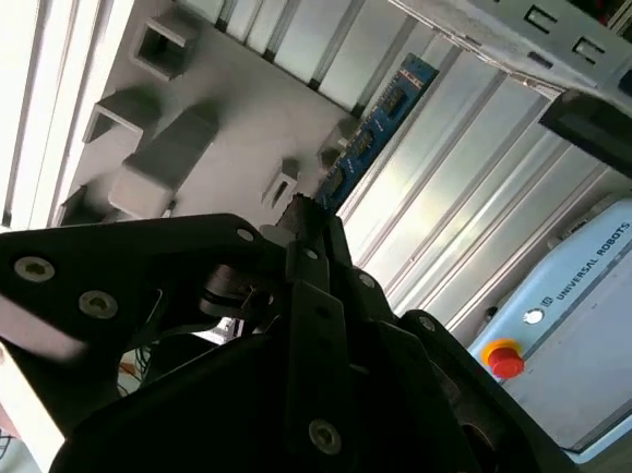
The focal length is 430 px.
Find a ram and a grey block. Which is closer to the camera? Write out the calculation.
Ram: pixel (376, 131), depth ~ 15.0 cm
Grey block: pixel (168, 160), depth ~ 25.5 cm
Depths: 15.0 < 25.5
Closer: ram
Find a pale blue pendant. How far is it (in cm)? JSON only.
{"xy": [577, 316], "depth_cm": 38.8}
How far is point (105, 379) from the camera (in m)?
0.075
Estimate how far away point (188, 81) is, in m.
0.326
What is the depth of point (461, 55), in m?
0.311
